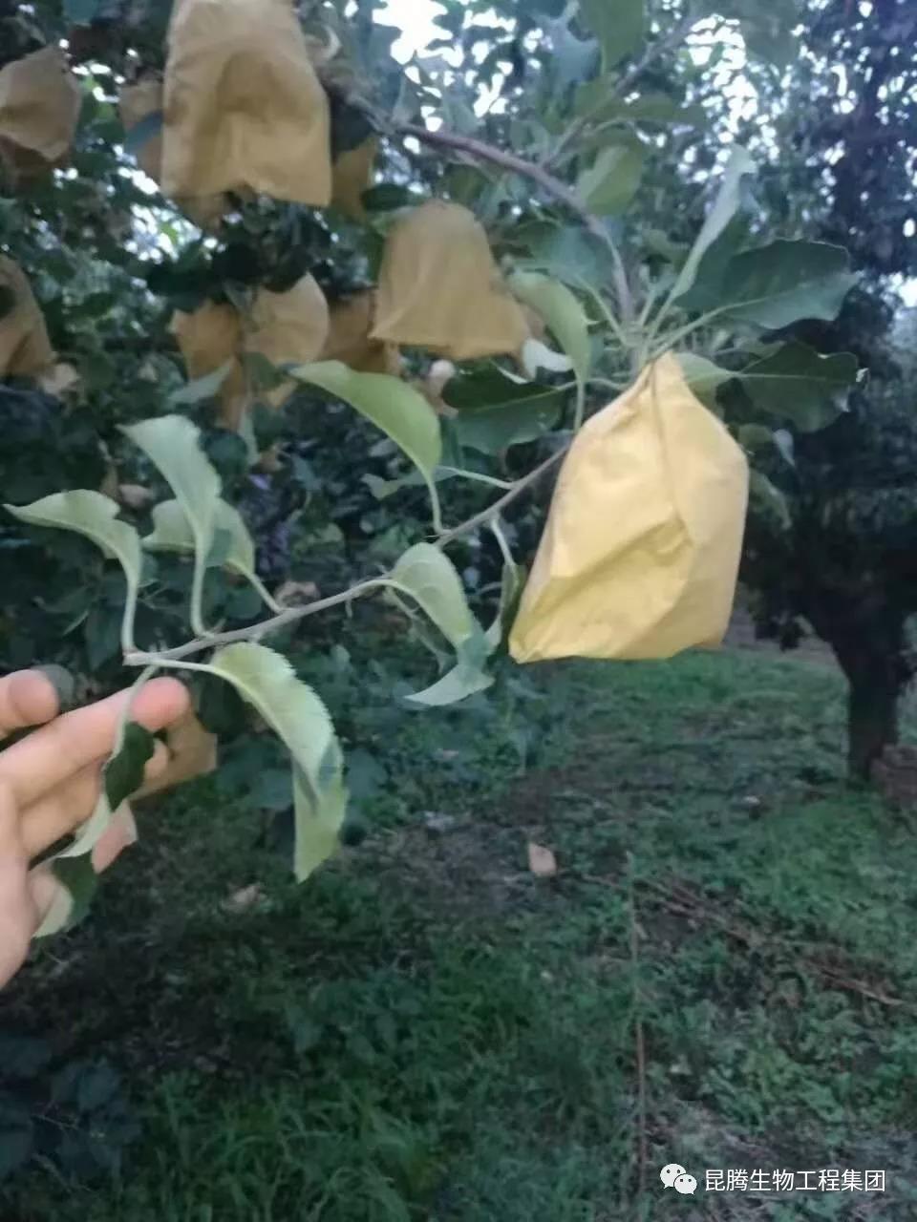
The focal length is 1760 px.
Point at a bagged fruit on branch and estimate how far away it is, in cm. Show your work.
Pixel: (640, 532)
Edges: (590, 657), (679, 363)
Size in pixels = sqrt((679 - 590)**2 + (657 - 363)**2) = 307 px
Physical size ~ 14.9 cm
Distance from the camera = focal length * physical size / size in pixels = 1760 * 14.9 / 307 = 85.4 cm
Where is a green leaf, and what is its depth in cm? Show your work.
Pixel: (301, 743)
Edges: (254, 645), (335, 851)
Size in pixels = sqrt((335 - 254)**2 + (851 - 645)**2) = 221 px
Physical size ~ 10.2 cm
Distance from the camera = focal length * physical size / size in pixels = 1760 * 10.2 / 221 = 81.2 cm
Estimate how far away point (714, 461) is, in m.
0.85
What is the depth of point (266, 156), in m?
1.20
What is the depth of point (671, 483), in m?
0.85
